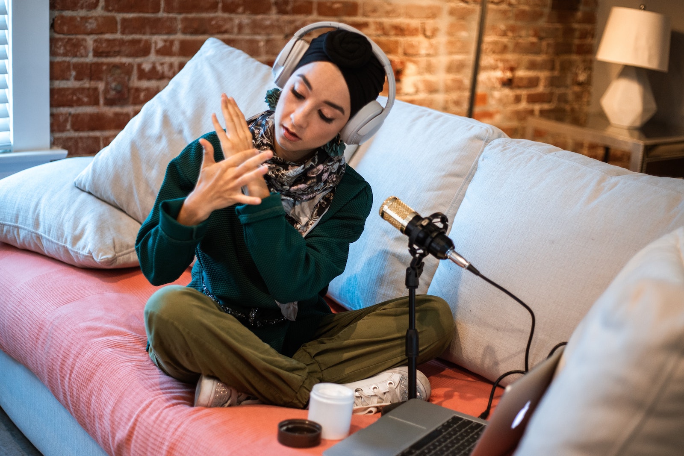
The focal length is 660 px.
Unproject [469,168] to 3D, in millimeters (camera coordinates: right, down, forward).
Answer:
(301, -141, 1564)

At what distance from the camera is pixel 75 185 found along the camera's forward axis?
1.89 meters

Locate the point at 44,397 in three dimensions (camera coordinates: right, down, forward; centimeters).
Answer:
(-69, 39, 153)

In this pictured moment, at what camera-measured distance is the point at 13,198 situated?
5.97 feet

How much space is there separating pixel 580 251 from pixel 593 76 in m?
2.22

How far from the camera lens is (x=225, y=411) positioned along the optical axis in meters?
1.16

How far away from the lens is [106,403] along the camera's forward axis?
1.24 metres

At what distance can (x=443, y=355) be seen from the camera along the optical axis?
1.50m

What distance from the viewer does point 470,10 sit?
3.14 meters

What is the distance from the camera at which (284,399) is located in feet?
4.06

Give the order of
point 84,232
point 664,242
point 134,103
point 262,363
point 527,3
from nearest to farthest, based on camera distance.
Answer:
point 664,242 → point 262,363 → point 84,232 → point 134,103 → point 527,3

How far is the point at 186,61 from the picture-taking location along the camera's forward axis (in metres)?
2.49

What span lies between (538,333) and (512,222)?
0.77 feet

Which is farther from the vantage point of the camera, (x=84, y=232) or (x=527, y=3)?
(x=527, y=3)

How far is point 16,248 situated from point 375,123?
117 centimetres

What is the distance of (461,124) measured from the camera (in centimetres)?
165

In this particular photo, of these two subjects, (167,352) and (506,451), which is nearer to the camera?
(506,451)

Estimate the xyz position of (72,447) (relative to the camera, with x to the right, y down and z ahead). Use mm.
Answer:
(-585, 477, 1439)

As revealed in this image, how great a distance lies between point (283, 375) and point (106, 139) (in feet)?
5.01

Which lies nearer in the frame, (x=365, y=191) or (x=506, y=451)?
(x=506, y=451)

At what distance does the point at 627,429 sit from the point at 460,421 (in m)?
0.48

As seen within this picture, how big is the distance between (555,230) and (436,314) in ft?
0.98

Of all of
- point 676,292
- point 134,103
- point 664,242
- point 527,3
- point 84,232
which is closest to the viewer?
point 676,292
